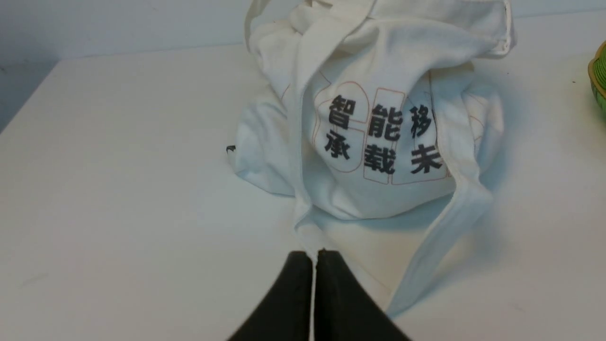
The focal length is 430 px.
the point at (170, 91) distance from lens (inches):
18.5
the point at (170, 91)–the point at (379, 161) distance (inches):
11.7
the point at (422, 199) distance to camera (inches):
11.3
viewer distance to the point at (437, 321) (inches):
10.0
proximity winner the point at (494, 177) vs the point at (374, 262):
point at (374, 262)
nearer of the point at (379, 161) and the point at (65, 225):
point at (379, 161)
